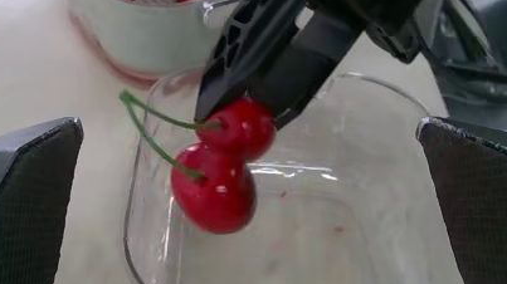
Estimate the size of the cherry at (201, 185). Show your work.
Actual size ≈ 3.6 cm
Opposite edges: (172, 174), (255, 207)
Size in pixels = √((255 - 172)² + (207 - 174)²) = 89 px
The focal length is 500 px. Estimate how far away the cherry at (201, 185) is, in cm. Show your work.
Distance = focal length × actual size / size in pixels = 500 × 3.6 / 89 = 20.2 cm
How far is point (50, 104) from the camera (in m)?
0.342
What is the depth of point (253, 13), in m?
0.183
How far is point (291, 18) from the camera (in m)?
0.172
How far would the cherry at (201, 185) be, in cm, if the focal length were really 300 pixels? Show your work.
Distance = focal length × actual size / size in pixels = 300 × 3.6 / 89 = 12.1 cm
